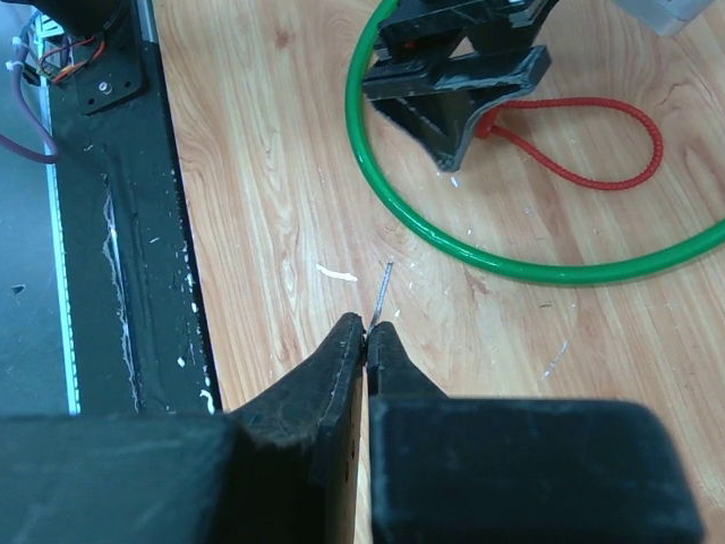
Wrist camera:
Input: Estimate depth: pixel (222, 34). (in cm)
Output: 43.0
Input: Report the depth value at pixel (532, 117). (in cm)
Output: 33.1
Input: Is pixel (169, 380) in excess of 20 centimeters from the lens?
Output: Yep.
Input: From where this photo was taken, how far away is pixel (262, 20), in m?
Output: 0.419
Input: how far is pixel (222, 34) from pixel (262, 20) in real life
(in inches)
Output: 1.5
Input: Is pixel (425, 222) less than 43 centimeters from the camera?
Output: Yep.
